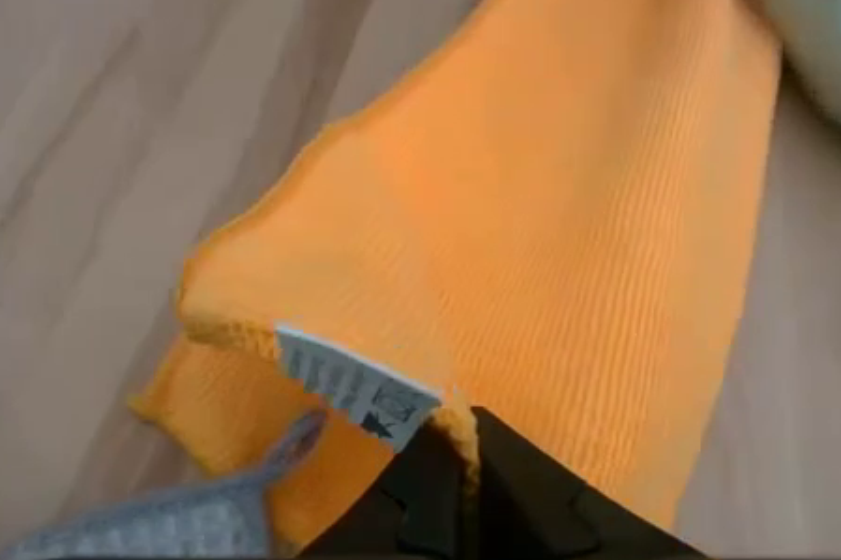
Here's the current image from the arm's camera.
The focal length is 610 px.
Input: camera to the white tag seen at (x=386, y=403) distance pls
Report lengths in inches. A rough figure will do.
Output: The camera is 4 in from the white tag seen at (x=386, y=403).
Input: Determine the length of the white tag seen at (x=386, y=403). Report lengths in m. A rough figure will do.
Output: Approximately 0.03 m.
